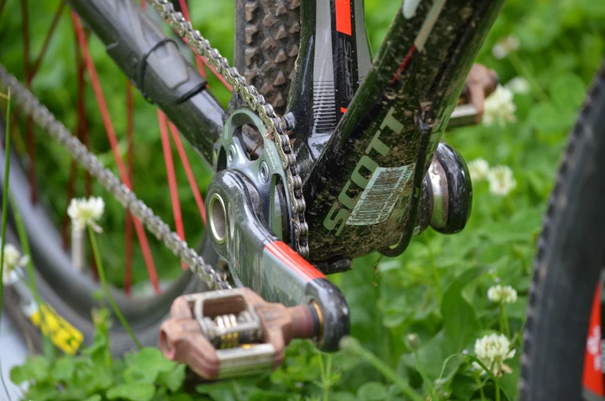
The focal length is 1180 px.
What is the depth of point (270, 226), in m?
0.792
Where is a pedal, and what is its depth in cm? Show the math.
Pixel: (233, 331)
Edge pixels: (159, 338), (320, 325)
Size in pixels = √((320 − 159)² + (338 − 325)²) = 162 px
Real size ≈ 9.4 cm
Depth = focal length × real size / size in pixels = 1180 × 9.4 / 162 = 68.5 cm
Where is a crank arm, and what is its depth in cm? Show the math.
Pixel: (270, 257)
Edge pixels: (208, 187), (341, 338)
Size in pixels = √((341 − 208)² + (338 − 187)²) = 201 px
Real size ≈ 13.0 cm
Depth = focal length × real size / size in pixels = 1180 × 13.0 / 201 = 76.3 cm
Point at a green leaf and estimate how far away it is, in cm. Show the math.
Pixel: (460, 311)
Edge pixels: (455, 352), (467, 270)
Size in pixels = √((467 − 455)² + (352 − 270)²) = 83 px
Real size ≈ 6.5 cm
Depth = focal length × real size / size in pixels = 1180 × 6.5 / 83 = 92.4 cm
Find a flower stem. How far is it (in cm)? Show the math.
Pixel: (31, 276)
Edge pixels: (8, 190), (52, 358)
Size in pixels = √((52 − 8)² + (358 − 190)²) = 174 px
Real size ≈ 14.3 cm
Depth = focal length × real size / size in pixels = 1180 × 14.3 / 174 = 97.0 cm
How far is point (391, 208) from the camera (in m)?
0.792
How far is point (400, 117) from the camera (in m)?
0.746
